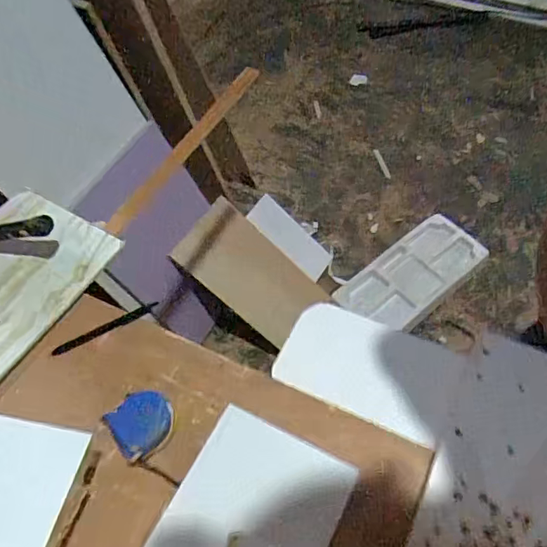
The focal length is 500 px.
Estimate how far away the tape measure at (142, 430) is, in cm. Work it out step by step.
Edge pixels: (116, 444), (169, 400)
Physical span: about 7.7 cm
Span in the image = sqrt((169 - 116)^2 + (444 - 400)^2) = 69 px
Distance = focal length * physical span / span in the image = 500 * 7.7 / 69 = 55.8 cm
